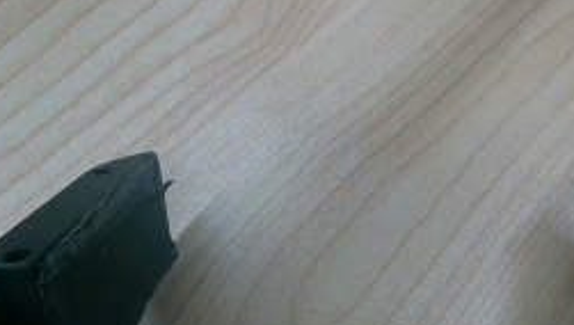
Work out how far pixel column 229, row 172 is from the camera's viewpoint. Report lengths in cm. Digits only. 10.9
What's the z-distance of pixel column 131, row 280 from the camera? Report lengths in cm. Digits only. 7.9
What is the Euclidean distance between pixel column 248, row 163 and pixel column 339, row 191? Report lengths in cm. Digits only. 2.1
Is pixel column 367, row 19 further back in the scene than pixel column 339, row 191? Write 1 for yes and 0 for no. 1
